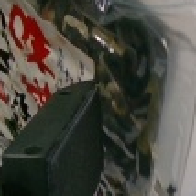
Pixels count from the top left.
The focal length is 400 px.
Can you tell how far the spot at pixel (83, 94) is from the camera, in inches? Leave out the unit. 3.8
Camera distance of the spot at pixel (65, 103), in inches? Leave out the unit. 3.6
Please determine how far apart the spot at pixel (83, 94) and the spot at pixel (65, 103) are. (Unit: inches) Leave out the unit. 0.2
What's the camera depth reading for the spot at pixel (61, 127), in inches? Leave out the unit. 3.2
